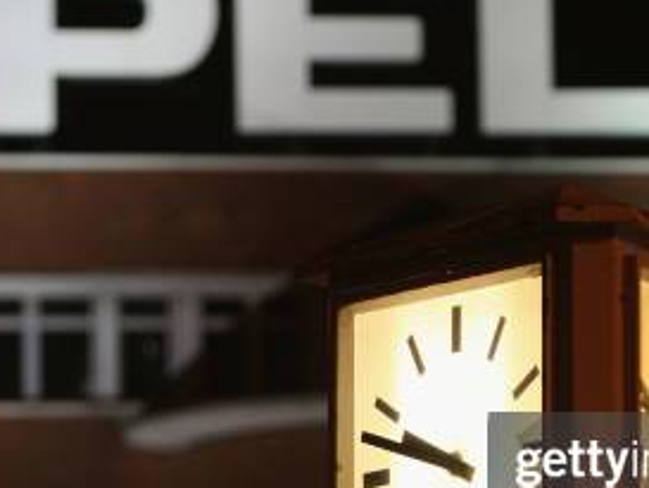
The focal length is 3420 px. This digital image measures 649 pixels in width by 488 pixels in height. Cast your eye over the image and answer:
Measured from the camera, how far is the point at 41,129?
142 ft

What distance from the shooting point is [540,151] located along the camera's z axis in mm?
42736

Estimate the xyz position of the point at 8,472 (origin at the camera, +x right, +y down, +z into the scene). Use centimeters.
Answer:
(-391, 282, 4233)

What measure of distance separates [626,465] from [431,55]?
121 feet

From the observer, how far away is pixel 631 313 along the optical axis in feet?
27.5

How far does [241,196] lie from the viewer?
41.9 metres

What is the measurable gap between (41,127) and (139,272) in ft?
8.28

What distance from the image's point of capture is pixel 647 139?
42790mm

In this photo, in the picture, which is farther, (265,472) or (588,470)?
(265,472)

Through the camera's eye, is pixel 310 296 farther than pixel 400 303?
Yes

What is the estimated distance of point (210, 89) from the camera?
143ft

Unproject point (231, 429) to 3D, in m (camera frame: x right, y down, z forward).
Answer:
(-1.10, 2.19, 40.41)

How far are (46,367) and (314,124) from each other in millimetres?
4577

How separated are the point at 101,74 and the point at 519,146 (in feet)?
18.6

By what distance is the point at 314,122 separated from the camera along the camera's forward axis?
43.5 m

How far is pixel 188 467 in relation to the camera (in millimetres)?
41682

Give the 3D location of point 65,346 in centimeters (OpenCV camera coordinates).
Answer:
(-323, 128, 4273)

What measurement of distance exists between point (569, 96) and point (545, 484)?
3505 cm

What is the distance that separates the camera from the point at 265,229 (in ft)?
137

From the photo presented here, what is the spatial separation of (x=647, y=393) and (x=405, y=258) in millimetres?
775

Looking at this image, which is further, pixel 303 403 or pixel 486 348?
pixel 303 403
